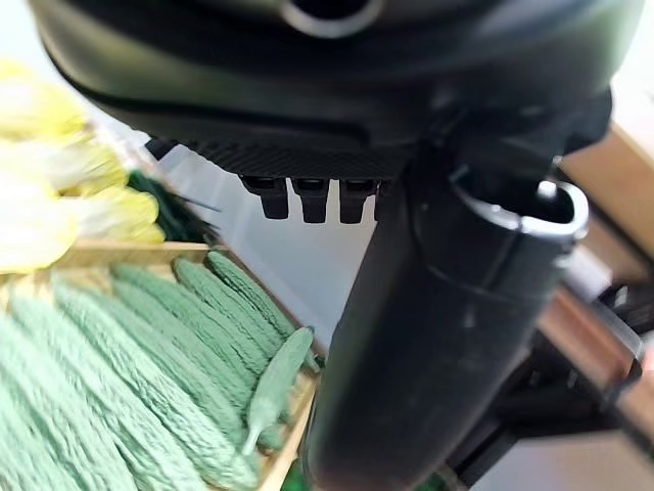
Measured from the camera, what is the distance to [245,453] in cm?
33.2

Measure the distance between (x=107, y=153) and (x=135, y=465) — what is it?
519 mm

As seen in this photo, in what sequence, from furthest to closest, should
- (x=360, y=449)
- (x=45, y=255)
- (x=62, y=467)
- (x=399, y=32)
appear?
1. (x=45, y=255)
2. (x=62, y=467)
3. (x=360, y=449)
4. (x=399, y=32)

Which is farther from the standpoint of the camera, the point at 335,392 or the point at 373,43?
the point at 335,392

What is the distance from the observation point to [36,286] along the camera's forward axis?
340mm

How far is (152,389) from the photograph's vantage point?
0.326m

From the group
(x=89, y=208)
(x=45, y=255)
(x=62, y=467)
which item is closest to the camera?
(x=62, y=467)

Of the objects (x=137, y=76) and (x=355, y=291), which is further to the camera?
(x=355, y=291)

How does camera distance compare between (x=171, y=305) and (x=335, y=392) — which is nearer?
(x=335, y=392)

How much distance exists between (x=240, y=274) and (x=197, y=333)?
199 mm

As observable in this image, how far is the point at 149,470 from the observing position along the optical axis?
10.66 inches

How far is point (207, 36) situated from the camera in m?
0.041

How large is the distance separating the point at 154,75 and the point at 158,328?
1.432ft

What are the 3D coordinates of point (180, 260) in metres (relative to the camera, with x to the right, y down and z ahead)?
(-0.299, 0.011, 0.581)

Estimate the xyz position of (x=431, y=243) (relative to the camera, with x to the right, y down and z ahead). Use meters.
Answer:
(0.013, -0.002, 0.046)

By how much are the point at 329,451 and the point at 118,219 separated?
53.0 cm

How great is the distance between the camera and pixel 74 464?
0.230 m

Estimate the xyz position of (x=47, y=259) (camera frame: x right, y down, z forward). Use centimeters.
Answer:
(-32.8, 0.6, 34.7)

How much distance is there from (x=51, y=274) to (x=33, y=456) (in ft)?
0.755

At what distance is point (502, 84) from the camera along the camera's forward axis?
4.3cm

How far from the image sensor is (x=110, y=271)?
0.449 meters

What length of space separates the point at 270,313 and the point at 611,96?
0.625 metres

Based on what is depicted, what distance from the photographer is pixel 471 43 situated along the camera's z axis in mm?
40
